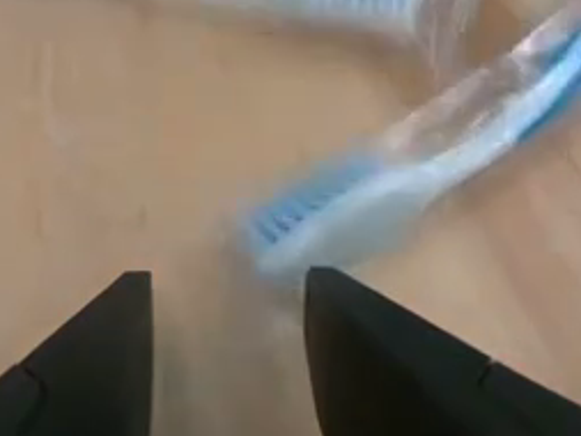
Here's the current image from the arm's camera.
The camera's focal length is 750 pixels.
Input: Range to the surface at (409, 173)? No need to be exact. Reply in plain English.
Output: 14 cm or so.
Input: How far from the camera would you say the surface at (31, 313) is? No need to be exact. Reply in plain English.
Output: 11 cm from the camera.
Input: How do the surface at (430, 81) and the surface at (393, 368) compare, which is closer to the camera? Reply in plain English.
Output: The nearer one is the surface at (393, 368).
